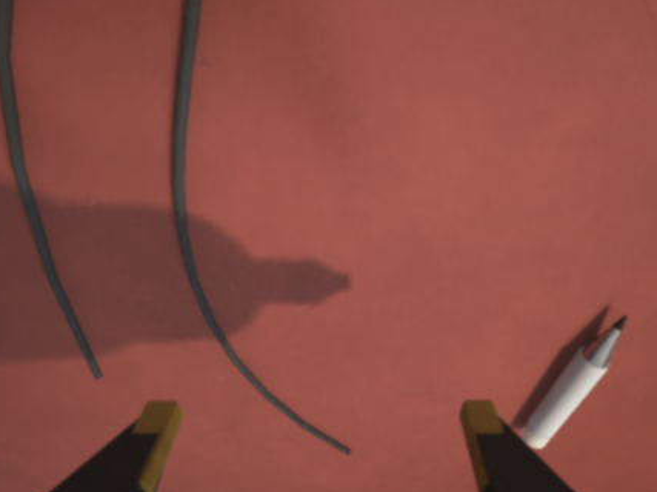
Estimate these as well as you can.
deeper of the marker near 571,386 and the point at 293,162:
The marker near 571,386.
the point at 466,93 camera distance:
0.111 m.
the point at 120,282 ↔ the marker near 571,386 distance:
0.208 m.
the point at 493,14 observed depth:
0.101 m.
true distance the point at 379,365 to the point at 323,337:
0.033 m.
